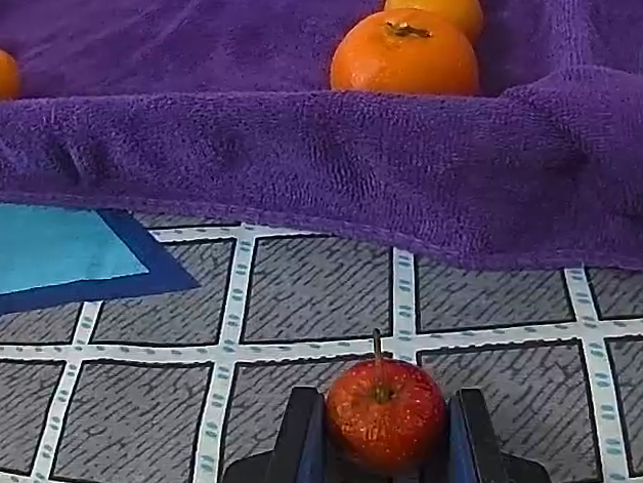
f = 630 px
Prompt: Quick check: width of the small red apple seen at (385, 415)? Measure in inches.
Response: Probably around 0.9 inches.

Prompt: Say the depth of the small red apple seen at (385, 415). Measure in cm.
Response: I'd say 10.9 centimeters.

